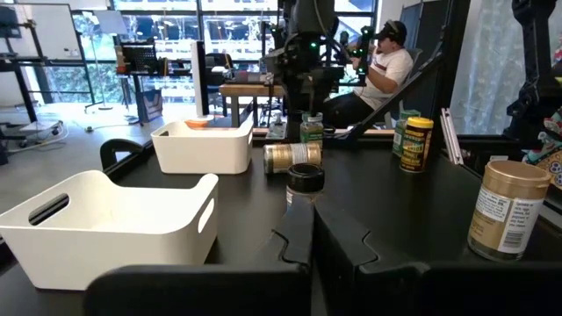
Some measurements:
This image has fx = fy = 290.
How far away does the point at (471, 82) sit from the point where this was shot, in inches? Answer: 117.8 inches
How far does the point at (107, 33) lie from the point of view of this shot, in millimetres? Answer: 3272 millimetres
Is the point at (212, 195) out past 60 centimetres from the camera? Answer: no
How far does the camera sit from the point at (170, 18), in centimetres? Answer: 327.8 centimetres
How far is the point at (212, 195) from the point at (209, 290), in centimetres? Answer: 32.7 centimetres
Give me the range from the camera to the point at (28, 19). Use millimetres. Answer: 3031 millimetres
